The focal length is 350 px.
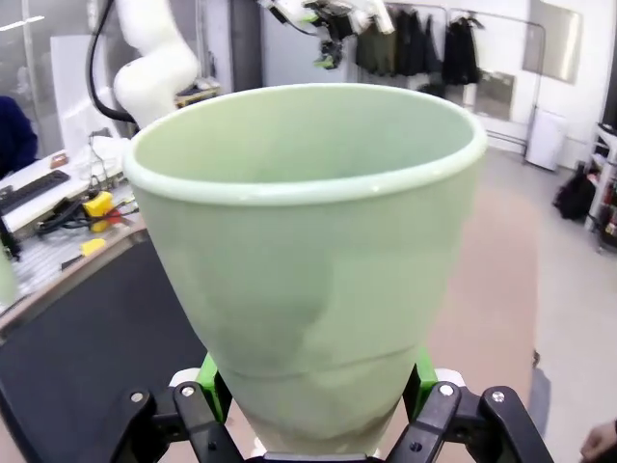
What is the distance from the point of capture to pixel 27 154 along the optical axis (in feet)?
4.080

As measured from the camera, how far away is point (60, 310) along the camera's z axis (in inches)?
14.21

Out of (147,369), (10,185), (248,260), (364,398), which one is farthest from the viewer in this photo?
(10,185)

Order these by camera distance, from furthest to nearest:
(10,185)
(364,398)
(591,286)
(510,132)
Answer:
(510,132)
(591,286)
(10,185)
(364,398)

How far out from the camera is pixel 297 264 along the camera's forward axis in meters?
0.056

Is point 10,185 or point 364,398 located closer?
point 364,398

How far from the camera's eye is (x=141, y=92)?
0.591 metres

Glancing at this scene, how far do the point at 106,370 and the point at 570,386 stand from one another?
5.259 feet

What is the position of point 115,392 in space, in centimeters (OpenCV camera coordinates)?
(-18.4, 14.0, 27.4)

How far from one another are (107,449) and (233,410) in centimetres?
22.0

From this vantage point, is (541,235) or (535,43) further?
(535,43)

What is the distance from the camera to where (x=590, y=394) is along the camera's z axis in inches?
40.90

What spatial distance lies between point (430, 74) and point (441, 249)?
3.879 metres

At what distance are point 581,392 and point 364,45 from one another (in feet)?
12.034

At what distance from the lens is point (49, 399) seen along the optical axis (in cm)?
25.4

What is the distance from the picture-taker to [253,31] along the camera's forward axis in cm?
474.5

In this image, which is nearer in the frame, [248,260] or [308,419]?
[248,260]

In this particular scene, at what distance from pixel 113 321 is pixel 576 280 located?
2209mm

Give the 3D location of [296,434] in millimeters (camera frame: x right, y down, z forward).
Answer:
(-4, 62, 103)

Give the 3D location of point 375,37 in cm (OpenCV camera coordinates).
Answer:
(69.1, -218.2, 321.8)

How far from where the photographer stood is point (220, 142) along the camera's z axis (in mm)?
102

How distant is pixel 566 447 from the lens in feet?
2.905

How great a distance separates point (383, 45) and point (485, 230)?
135.92 inches
